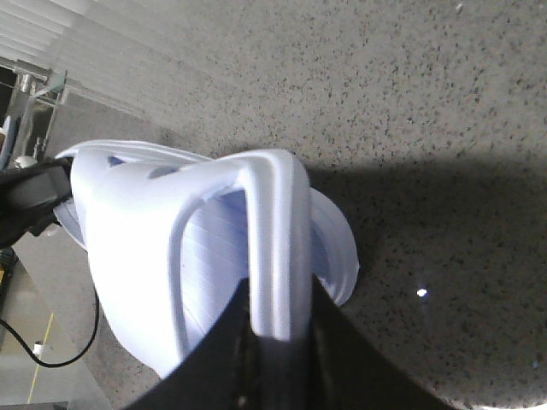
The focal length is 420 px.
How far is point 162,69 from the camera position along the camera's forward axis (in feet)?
1.856

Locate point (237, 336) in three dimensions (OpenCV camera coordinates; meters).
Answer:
(-0.007, 0.028, 0.083)

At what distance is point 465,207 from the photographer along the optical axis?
200 mm

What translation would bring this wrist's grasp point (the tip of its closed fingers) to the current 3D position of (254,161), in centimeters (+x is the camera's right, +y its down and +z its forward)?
(-0.8, -4.1, 0.2)

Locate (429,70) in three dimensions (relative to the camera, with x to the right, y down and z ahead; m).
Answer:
(0.088, -0.069, 0.236)

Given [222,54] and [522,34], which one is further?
[222,54]

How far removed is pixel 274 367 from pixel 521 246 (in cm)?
13.8

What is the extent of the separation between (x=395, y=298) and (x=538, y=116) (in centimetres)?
10.7

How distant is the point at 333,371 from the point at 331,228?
0.554 ft

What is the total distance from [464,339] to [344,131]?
142mm

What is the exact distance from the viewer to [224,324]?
0.088 m

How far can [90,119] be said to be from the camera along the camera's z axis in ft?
2.597

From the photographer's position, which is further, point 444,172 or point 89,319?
point 89,319

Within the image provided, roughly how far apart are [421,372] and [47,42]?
1423 millimetres

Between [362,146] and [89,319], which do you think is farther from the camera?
[89,319]

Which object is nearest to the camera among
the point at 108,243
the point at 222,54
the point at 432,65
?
the point at 108,243

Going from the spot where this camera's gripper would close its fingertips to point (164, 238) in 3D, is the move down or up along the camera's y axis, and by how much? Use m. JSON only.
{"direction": "up", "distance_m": 0.019}

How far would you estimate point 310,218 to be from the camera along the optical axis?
10.7cm

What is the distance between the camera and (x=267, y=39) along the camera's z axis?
377mm

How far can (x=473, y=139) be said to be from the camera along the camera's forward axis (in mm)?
206

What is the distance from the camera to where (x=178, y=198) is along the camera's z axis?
13.2 centimetres

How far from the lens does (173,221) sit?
0.129 meters

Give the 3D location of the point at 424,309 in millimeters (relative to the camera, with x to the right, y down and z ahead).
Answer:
(73, 55, 202)

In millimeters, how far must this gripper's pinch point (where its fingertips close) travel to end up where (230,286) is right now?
66

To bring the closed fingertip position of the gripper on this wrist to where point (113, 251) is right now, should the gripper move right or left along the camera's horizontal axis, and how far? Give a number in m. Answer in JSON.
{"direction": "left", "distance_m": 0.060}

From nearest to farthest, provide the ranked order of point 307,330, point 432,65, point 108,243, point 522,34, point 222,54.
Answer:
1. point 307,330
2. point 108,243
3. point 522,34
4. point 432,65
5. point 222,54
